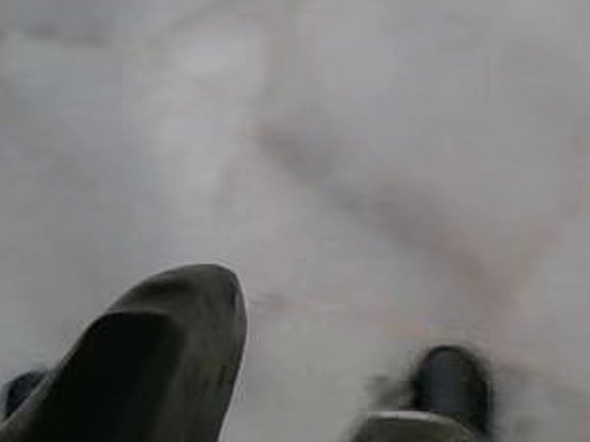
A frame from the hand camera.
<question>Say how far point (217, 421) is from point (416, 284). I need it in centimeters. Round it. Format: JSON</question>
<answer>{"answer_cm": 53}</answer>
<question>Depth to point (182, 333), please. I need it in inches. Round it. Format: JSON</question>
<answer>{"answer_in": 3}</answer>
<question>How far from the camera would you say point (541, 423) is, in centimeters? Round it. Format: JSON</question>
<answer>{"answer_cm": 59}</answer>
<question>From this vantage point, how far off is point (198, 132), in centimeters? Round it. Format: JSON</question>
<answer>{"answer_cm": 67}</answer>
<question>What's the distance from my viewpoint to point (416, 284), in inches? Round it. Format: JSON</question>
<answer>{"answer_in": 24}</answer>
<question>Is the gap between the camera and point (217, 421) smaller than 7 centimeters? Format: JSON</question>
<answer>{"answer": false}</answer>
